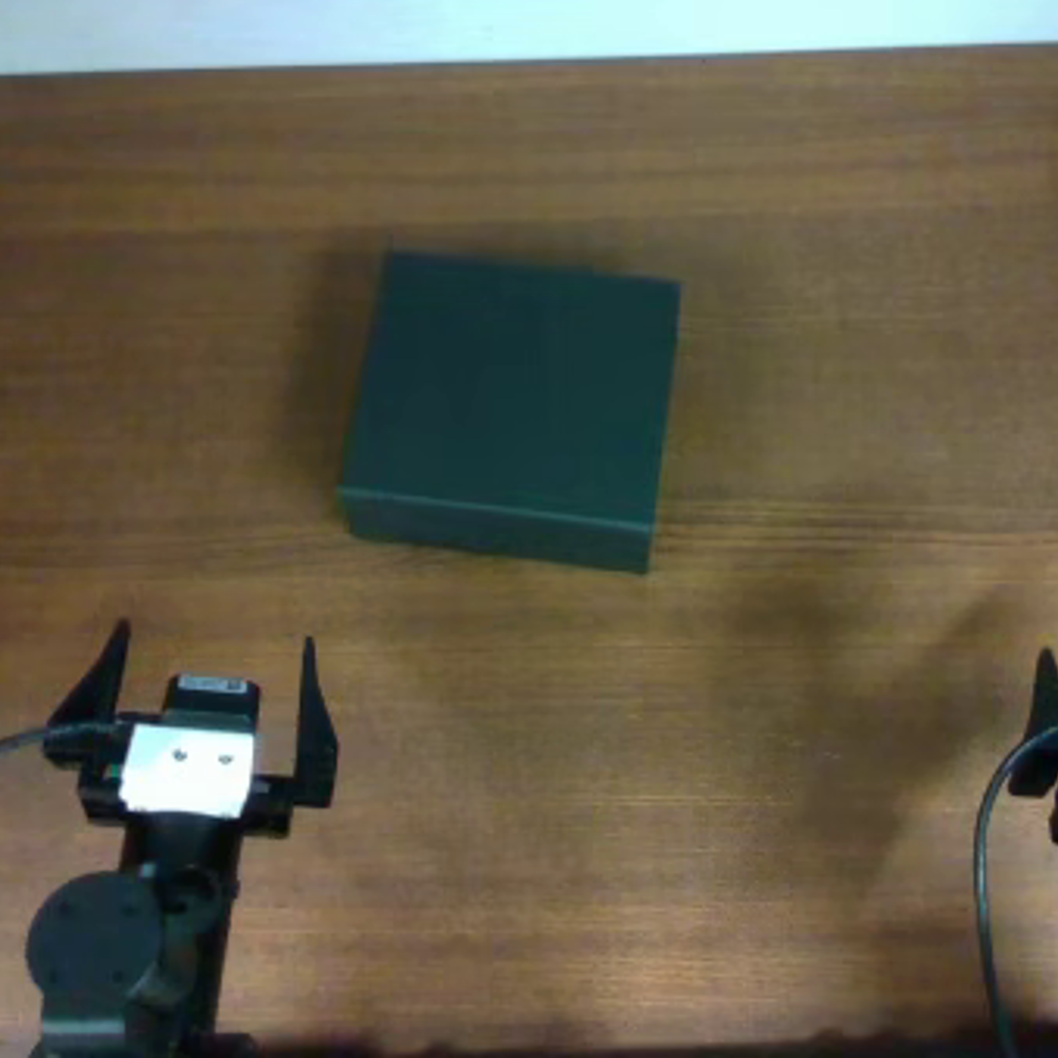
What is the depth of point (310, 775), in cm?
73.0
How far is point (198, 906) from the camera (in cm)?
67.6
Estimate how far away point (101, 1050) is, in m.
0.59
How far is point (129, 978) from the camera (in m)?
0.58
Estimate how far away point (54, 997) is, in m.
0.58
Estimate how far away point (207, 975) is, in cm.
66.8
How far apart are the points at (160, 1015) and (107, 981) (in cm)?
4.8
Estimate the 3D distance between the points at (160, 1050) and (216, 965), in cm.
6.1
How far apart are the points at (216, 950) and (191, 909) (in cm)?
2.4
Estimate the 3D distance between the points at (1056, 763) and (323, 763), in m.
0.38
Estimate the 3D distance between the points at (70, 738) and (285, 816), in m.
0.11
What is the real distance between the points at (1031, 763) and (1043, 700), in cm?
3.4
